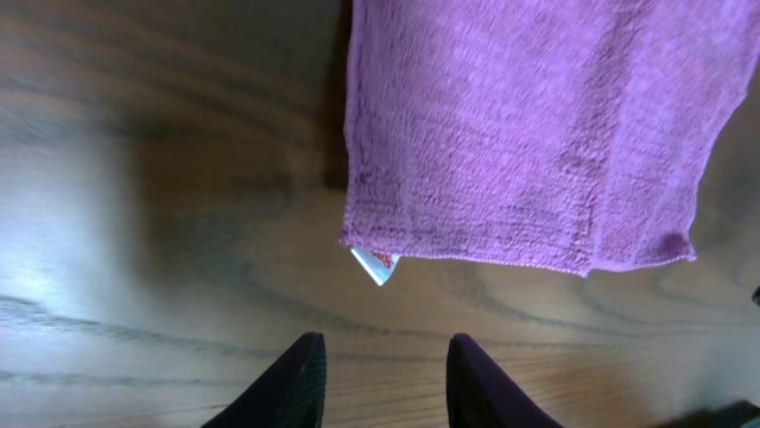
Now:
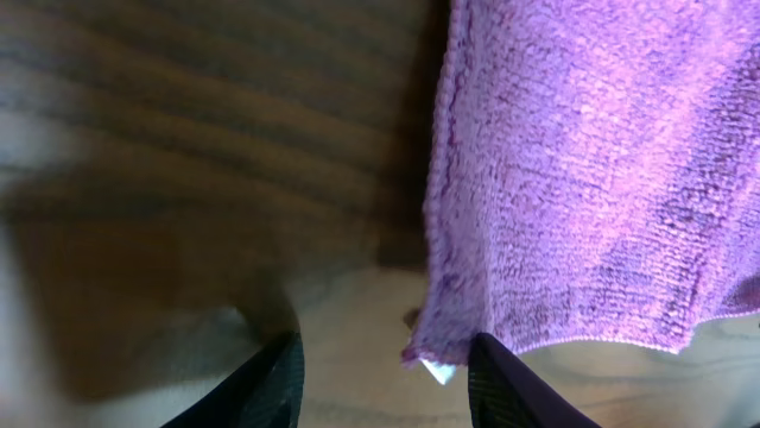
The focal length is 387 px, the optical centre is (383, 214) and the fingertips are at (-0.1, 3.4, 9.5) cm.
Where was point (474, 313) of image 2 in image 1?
[387, 206]
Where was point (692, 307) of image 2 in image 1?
[590, 235]
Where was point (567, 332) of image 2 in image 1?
[486, 254]
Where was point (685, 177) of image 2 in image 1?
[572, 134]
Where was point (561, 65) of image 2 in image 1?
[446, 44]
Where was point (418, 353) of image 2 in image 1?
[348, 232]
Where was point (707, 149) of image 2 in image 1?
[585, 111]
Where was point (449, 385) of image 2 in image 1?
[387, 287]
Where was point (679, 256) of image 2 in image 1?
[576, 195]
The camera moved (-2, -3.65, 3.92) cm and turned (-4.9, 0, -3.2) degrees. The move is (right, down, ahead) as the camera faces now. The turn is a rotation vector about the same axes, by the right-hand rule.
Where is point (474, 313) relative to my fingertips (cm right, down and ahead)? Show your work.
In image 1: (387, 206)
Lens distortion: small
Corrected for the turn = (387, 206) rotated by (4.9, 0, 3.2) degrees = (388, 173)
Disparity in y = 173 - 313 = -140 px
Pixels from centre = 173 - 214 = -41 px
Depth = (focal length · move down - pixels from centre · move ahead) / disparity = (387 · (-3.65) - (-41) · 3.92) / (-140) = (-1412.55 - (-160.72)) / (-140) = -1251.83 / (-140) = 8.9 cm
Right of the camera = (x - centre x) · depth / focal length = (474 - 383) · 8.9 / 387 = 2.1 cm
Down from the camera = (y - centre y) · depth / focal length = (313 - 214) · 8.9 / 387 = 2.3 cm
Offset = (right, down, depth) - fingertips = (2.1, 2.3, 8.9) - (-0.1, 3.4, 9.5) = (2.2, -1.1, -0.6) cm
If I closed now, would that point be between the fingertips? maybe
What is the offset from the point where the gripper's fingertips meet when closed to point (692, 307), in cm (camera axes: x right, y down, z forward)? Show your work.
In image 1: (590, 235)
Lens distortion: small
Corrected for the turn = (590, 235) rotated by (4.9, 0, 3.2) degrees = (589, 213)
Disparity in x = 589 - 692 = -103 px
Pixels from centre = 589 - 383 = 206 px
Depth = (focal length · move right - pixels from centre · move ahead) / disparity = (387 · (-2) - 206 · 3.92) / (-103) = (-774 - 807.52) / (-103) = -1581.52 / (-103) = 15.4 cm
Right of the camera ≈ 12.5 cm
Down from the camera ≈ 3.7 cm
Offset = (right, down, depth) - fingertips = (12.5, 3.7, 15.4) - (-0.1, 3.4, 9.5) = (12.6, 0.3, 5.9) cm
If I closed now, would that point be between the fingertips? no
